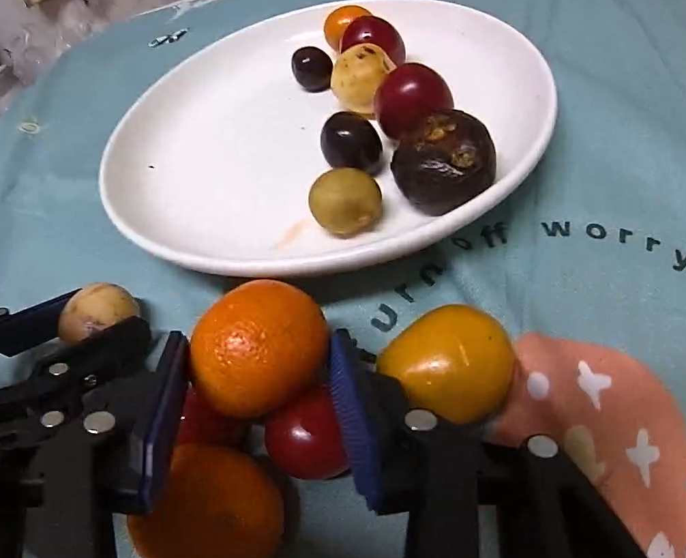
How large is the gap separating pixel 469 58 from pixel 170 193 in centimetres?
19.8

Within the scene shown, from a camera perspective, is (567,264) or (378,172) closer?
(567,264)

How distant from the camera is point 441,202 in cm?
15.5

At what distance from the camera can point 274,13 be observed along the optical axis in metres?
0.34

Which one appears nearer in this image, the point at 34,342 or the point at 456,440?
the point at 456,440

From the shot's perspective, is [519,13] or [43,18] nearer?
[519,13]

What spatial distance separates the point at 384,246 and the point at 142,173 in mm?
165

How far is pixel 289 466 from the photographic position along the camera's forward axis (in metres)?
0.12

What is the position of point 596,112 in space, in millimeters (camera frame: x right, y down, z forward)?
(145, -84, 188)

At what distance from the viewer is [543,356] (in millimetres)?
124

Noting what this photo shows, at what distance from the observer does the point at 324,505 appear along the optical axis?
0.12 metres

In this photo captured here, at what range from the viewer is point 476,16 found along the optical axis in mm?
222

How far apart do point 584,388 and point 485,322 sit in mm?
48

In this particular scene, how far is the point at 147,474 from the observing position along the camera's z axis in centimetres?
6.4

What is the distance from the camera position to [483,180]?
14.9cm

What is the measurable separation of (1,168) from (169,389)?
0.39 meters

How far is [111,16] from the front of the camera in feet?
3.02

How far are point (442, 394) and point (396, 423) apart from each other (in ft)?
0.11

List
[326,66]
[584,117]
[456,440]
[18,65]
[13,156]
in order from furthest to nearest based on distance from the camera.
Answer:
1. [18,65]
2. [13,156]
3. [326,66]
4. [584,117]
5. [456,440]

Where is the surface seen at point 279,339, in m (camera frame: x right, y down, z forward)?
(-0.017, 0.016, 0.110)

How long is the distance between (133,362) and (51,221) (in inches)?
6.35

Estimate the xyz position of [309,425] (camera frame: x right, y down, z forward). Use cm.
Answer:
(-0.8, 4.2, 11.5)

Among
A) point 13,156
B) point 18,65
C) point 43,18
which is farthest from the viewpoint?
point 43,18
